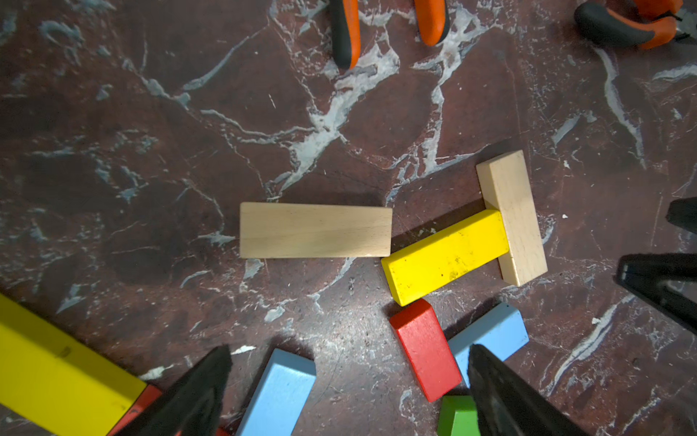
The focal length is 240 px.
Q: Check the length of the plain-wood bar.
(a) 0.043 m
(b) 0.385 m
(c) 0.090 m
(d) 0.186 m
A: c
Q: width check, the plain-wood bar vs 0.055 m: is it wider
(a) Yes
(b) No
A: b
